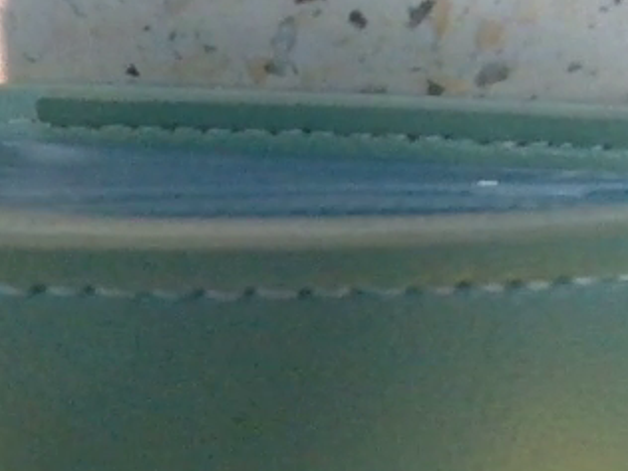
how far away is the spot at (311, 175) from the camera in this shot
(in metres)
0.07 m

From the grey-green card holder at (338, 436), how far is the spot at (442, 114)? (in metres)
0.03 m

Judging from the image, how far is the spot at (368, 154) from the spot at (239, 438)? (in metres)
0.03 m

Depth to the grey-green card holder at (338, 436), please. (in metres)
0.05 m

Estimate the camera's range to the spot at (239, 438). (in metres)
0.05 m

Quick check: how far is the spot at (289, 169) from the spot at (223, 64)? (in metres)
0.01 m

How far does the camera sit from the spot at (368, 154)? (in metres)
0.07 m

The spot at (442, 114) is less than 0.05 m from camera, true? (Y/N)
N

